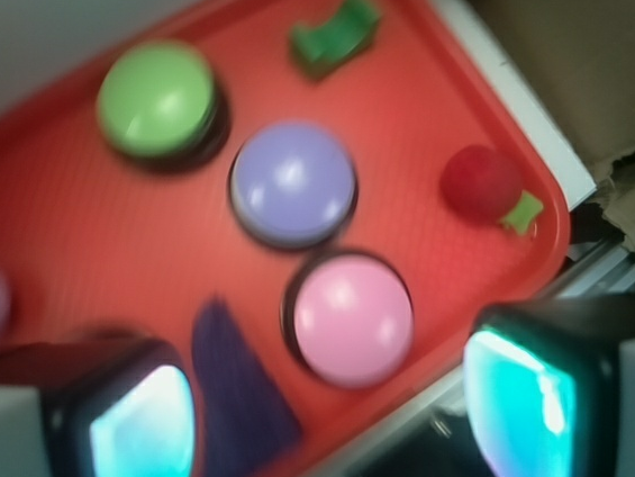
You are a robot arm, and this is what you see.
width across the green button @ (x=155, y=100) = 7.8 centimeters
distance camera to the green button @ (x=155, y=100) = 23.9 centimeters
